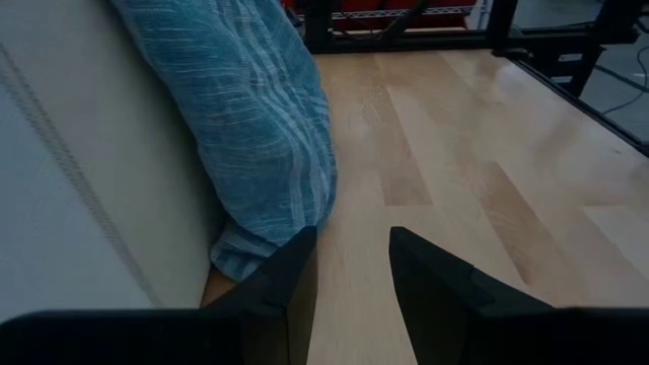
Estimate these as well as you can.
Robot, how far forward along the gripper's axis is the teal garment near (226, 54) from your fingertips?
9.5 cm
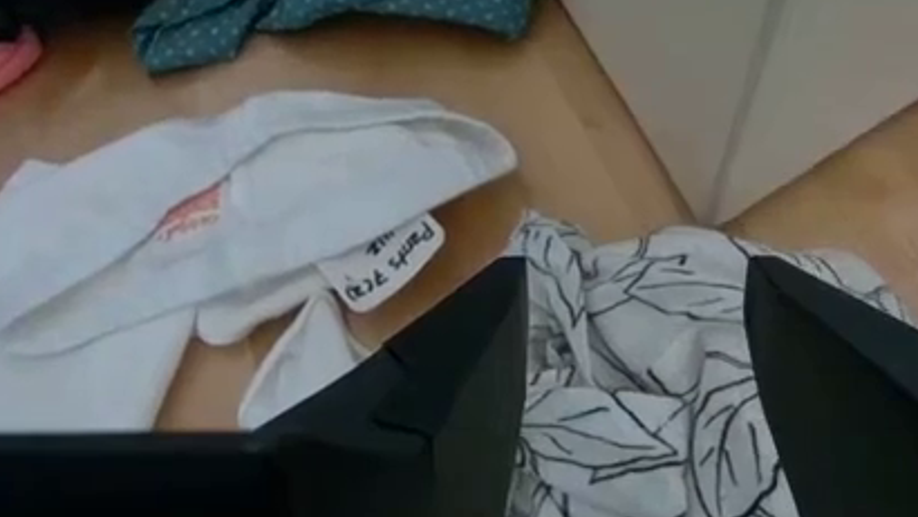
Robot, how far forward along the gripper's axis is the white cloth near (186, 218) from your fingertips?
19.1 cm
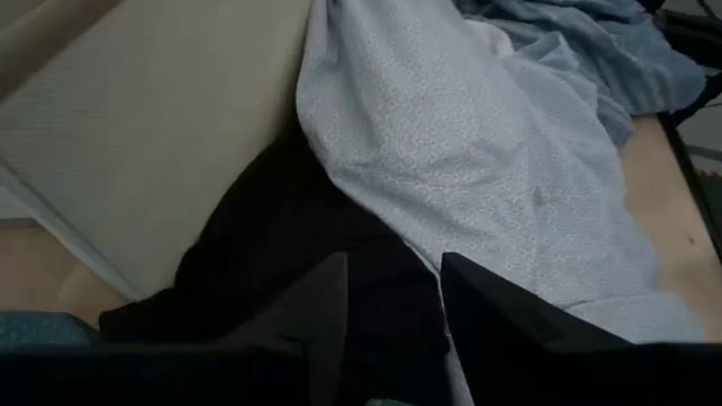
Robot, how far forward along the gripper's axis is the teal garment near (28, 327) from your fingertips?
7.6 cm
